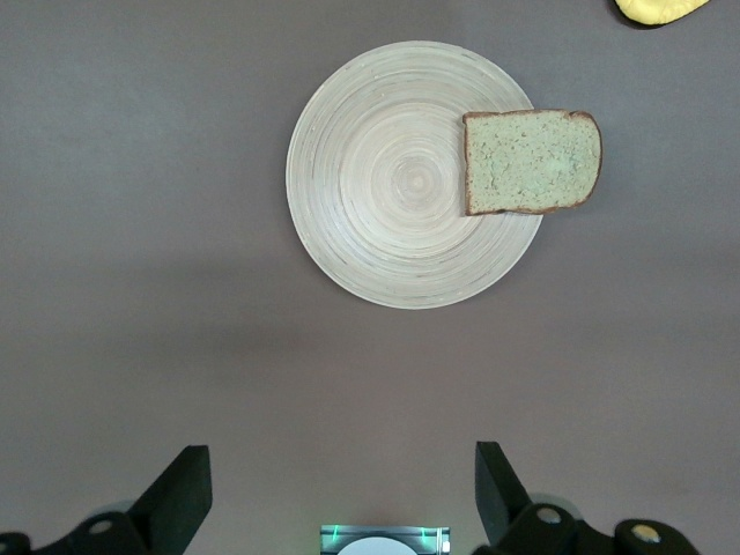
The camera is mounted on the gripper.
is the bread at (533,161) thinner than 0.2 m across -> Yes
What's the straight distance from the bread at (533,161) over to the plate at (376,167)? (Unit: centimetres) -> 18.0 cm
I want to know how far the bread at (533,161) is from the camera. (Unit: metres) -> 0.487 m
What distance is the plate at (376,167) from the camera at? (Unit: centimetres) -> 54.1 cm
